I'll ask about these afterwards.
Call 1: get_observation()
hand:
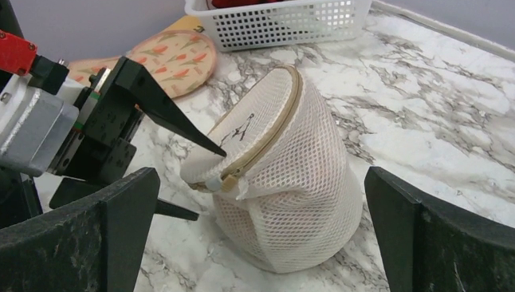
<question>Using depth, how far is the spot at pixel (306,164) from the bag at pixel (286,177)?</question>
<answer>0.9 inches</answer>
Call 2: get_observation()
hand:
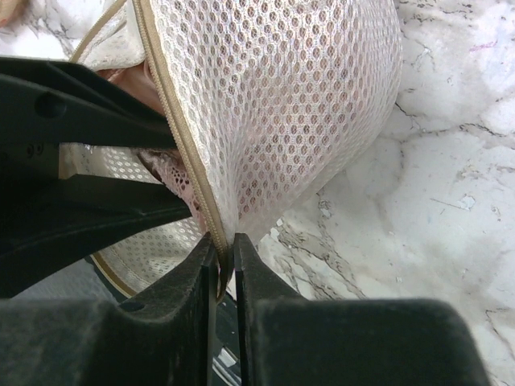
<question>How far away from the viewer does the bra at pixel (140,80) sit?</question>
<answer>5.9 inches</answer>
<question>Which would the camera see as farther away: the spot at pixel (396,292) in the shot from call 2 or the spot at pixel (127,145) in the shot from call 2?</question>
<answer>the spot at pixel (396,292) in the shot from call 2</answer>
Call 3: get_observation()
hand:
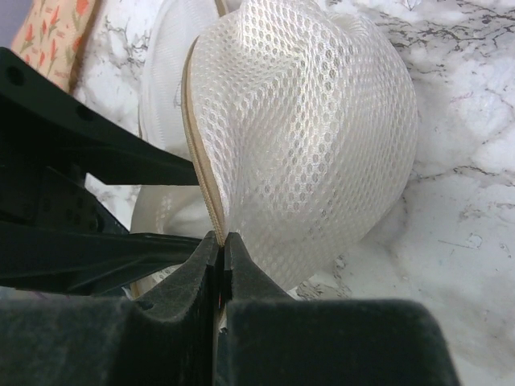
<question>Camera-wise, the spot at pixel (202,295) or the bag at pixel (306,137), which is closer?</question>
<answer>the spot at pixel (202,295)</answer>
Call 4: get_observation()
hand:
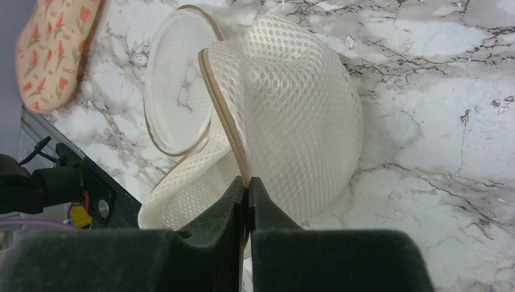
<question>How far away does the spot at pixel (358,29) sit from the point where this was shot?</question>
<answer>8.5 inches</answer>
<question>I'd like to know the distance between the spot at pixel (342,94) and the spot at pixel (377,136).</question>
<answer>2.5 inches</answer>
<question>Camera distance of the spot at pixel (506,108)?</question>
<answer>6.7 inches</answer>
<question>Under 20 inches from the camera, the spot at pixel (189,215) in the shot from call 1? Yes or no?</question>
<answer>yes</answer>
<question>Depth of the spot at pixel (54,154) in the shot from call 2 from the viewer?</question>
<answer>6.2 inches</answer>
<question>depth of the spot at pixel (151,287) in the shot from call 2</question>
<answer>3.4 inches</answer>
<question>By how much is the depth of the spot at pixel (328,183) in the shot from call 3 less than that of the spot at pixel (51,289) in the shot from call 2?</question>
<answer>11.9 inches</answer>
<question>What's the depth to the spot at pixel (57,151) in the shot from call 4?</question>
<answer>20.5 inches</answer>
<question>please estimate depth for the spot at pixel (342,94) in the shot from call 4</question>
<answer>6.8 inches</answer>
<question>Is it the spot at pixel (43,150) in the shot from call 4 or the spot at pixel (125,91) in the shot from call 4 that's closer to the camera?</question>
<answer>the spot at pixel (125,91) in the shot from call 4</answer>
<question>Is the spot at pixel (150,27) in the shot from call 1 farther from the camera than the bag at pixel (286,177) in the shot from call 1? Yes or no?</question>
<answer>yes</answer>
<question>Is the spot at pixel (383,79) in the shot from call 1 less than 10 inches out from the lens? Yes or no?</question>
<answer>no</answer>
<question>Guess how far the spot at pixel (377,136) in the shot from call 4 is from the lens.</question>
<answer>8.4 inches</answer>
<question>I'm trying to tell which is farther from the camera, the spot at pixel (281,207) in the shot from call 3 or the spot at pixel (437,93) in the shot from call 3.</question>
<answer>the spot at pixel (437,93) in the shot from call 3</answer>
